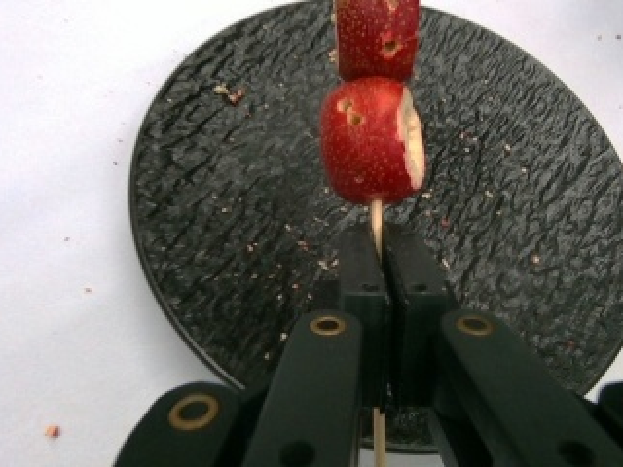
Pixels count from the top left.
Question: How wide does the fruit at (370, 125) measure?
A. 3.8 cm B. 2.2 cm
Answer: B.

